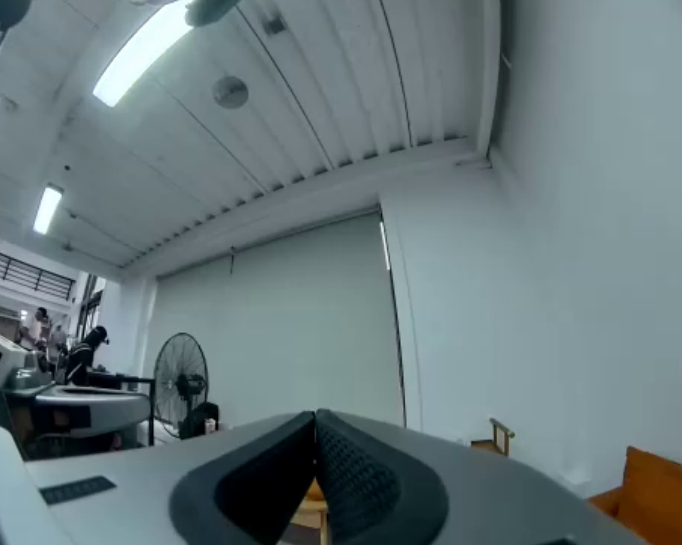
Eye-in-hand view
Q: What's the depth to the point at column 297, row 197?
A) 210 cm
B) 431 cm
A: A) 210 cm
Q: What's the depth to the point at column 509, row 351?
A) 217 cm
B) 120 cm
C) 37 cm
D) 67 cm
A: B) 120 cm
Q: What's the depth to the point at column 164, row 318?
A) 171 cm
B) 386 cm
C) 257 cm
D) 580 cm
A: C) 257 cm
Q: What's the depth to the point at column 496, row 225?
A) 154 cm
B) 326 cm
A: A) 154 cm
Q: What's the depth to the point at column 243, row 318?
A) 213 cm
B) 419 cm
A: A) 213 cm
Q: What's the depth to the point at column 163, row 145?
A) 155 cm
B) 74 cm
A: A) 155 cm
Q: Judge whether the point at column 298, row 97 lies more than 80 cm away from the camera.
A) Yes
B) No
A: A) Yes
